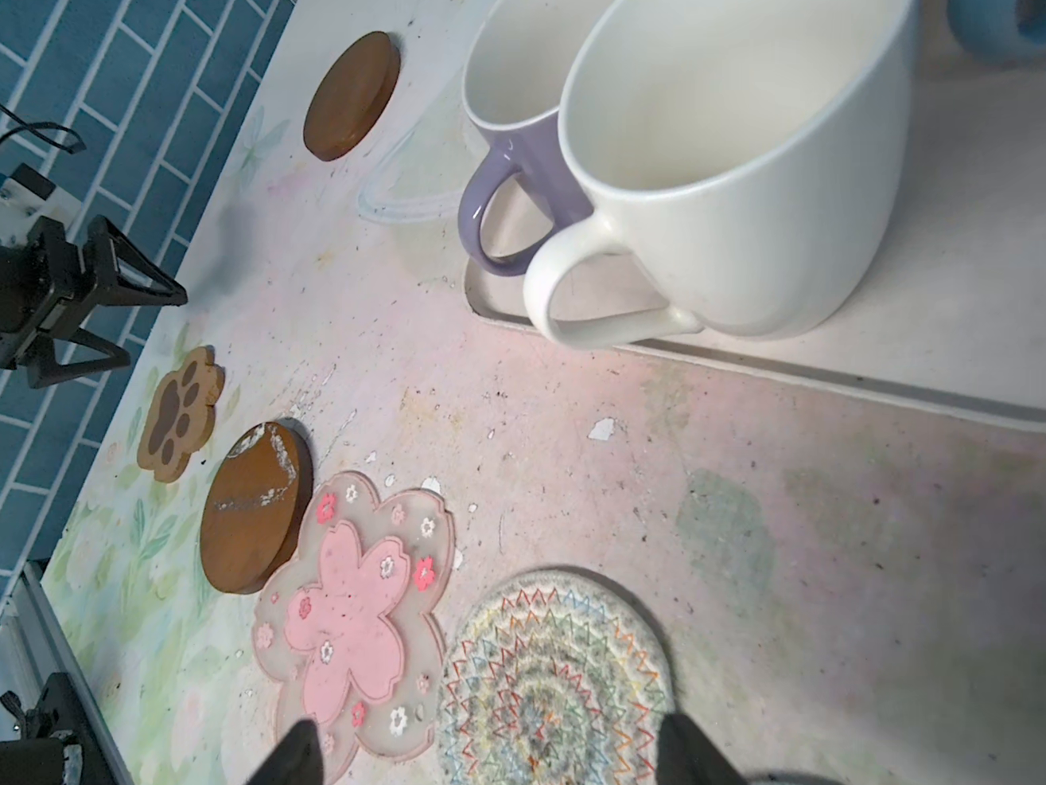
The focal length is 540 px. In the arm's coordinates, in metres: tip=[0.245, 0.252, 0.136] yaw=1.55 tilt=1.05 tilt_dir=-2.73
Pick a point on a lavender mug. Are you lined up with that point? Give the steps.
Lavender mug: pixel (541, 21)
Where the gripper would land if it went straight down: (687, 724)
Gap right in the picture ≈ 0.005 m, after correcting for the viewing angle (in raw pixels, the point is left of the landing spot)
Gap up in the picture ≈ 0.251 m
Picture right, in the arm's axes = (cos(yaw), sin(yaw)) = (cos(1.55), sin(1.55)) = (0.021, 1.000)
Picture up, in the arm's axes = (-sin(yaw), cos(yaw)) = (-1.000, 0.021)
Move = gap right × picture right + gap up × picture up = 0.005 × (0.021, 1.000) + 0.251 × (-1.000, 0.021) = (-0.251, 0.010) m
New position = tip + move = (0.245, 0.252) + (-0.251, 0.010) = (-0.006, 0.262) m
Length of the move = √((-0.251)² + 0.010²) = 0.251 m
Lined up (within 0.02 m)? 0.251 ≥ 0.02, so no
